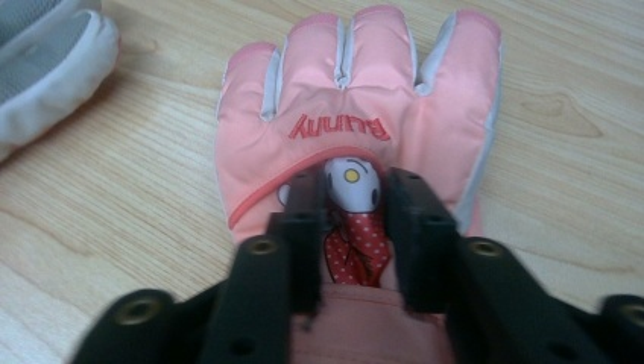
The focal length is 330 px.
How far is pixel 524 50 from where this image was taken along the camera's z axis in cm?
17.7

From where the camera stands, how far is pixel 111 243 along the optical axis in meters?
0.123

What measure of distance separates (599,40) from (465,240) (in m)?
0.188

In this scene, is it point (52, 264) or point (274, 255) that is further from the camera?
point (52, 264)

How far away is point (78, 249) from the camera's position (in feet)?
0.398

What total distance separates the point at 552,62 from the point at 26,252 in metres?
0.253

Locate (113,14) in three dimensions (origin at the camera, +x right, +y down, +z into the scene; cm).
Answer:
(-11.2, -9.1, 17.6)

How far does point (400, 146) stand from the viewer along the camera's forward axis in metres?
0.099

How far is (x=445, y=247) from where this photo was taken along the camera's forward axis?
0.073m

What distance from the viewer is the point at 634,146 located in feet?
0.498

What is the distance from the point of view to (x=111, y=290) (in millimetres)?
116

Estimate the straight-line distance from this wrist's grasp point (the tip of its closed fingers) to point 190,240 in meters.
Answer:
0.061

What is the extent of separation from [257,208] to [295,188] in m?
0.017

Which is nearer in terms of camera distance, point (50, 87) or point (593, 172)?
point (50, 87)

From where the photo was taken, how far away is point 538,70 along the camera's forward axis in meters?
0.170

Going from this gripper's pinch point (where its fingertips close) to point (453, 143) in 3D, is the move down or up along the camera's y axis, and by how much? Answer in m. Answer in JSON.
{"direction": "up", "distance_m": 0.020}

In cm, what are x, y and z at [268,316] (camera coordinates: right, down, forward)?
(-0.8, 2.1, 5.2)

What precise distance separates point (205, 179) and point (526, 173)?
0.138 meters

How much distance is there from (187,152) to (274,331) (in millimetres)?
110

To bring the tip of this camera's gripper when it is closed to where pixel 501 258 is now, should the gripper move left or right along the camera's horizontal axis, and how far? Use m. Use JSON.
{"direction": "right", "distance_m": 0.028}

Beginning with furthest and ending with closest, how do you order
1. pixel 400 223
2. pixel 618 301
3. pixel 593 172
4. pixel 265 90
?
pixel 593 172
pixel 265 90
pixel 400 223
pixel 618 301

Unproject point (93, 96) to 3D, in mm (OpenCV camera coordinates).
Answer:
(-106, -40, 152)

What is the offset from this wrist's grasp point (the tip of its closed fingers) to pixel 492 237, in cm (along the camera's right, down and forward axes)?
(5.9, 1.3, 1.8)

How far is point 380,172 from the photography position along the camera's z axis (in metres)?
0.096

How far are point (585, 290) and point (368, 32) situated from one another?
0.406ft

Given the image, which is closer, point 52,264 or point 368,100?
point 368,100

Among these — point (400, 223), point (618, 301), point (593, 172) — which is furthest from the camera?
point (593, 172)
